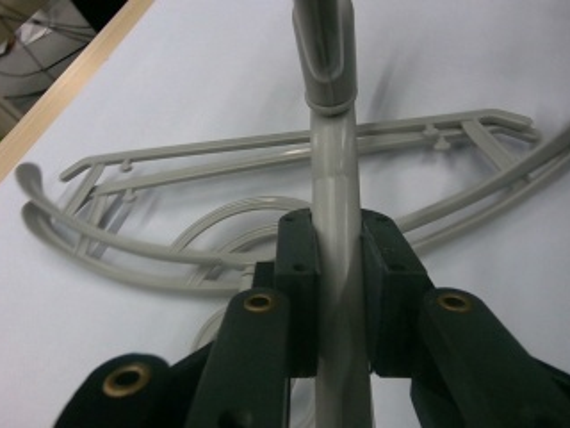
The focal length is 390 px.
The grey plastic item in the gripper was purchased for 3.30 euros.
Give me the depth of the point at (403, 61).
12.9 in
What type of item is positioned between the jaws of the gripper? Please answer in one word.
Hanger
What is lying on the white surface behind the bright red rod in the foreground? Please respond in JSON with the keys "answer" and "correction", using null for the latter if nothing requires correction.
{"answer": "a grey plastic frame with curved rails", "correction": "the rod in the foreground is grey, not bright red"}
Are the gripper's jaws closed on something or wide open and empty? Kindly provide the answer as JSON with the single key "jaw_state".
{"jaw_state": "closed on something"}
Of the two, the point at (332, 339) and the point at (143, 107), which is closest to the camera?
the point at (332, 339)
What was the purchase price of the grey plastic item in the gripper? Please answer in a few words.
3.30 euros
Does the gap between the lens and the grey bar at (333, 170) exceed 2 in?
yes
